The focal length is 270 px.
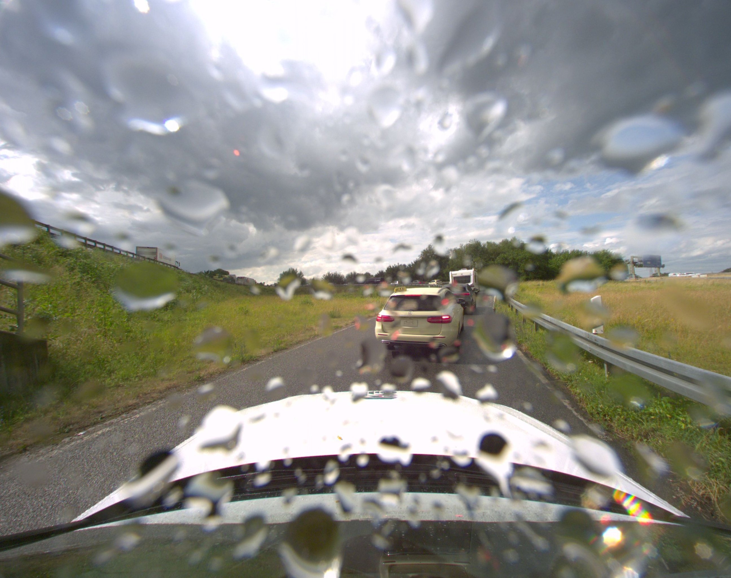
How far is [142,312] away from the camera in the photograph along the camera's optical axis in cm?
1082

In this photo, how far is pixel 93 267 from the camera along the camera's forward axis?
12.9 metres

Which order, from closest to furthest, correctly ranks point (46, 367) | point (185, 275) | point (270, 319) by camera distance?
1. point (46, 367)
2. point (270, 319)
3. point (185, 275)

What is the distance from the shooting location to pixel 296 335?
9424 mm

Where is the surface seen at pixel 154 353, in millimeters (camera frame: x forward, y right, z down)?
(6829, -5405, 1629)

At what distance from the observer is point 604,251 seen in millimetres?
59415

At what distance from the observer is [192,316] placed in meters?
13.5

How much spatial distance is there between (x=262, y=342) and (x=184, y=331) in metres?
2.85

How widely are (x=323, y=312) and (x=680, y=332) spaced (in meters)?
14.0

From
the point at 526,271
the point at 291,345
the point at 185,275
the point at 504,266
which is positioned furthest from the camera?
the point at 504,266

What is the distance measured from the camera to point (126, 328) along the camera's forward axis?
7.37 meters

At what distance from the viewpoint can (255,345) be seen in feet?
26.1

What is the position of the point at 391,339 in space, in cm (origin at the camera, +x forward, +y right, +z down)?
(578, 43, 108)

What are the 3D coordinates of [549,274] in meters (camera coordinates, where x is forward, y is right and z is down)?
(61.51, 40.22, -2.90)

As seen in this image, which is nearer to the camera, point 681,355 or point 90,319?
point 681,355

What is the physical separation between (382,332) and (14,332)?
6013 mm

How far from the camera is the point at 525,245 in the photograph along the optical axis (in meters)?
67.3

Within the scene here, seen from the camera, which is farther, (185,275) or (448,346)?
(185,275)

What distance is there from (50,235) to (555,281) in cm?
6469

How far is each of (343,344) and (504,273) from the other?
66.2m

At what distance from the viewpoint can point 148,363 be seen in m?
6.02

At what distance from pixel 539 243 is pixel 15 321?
78.9m

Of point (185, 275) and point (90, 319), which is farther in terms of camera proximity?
point (185, 275)
